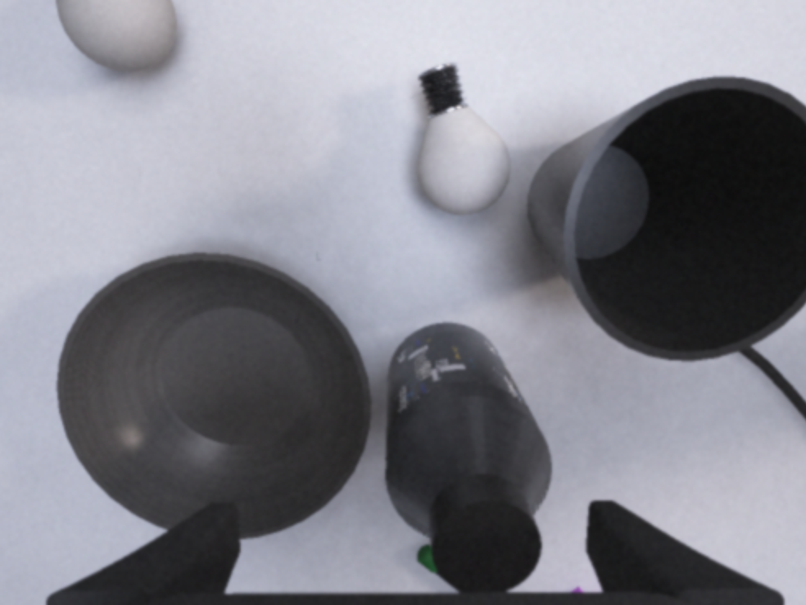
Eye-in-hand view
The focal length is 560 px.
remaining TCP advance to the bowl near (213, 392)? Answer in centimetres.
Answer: 10.5 cm
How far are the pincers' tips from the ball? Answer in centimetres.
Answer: 19.5 cm
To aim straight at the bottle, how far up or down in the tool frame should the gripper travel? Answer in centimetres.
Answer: up 1.7 cm
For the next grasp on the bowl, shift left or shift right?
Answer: left
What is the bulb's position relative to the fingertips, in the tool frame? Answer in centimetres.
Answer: right 1.8 cm / up 10.7 cm / forward 7.5 cm
